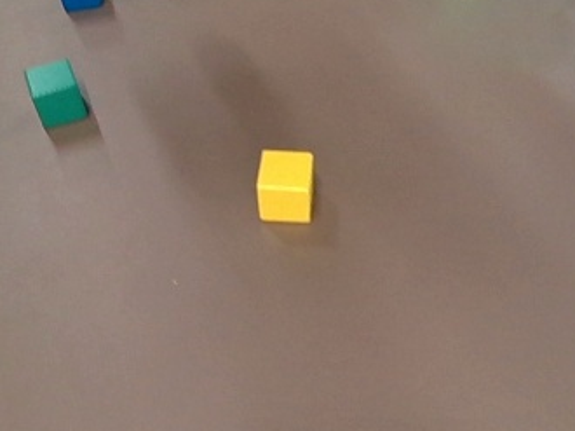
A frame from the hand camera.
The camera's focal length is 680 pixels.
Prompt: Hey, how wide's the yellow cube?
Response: 0.052 m

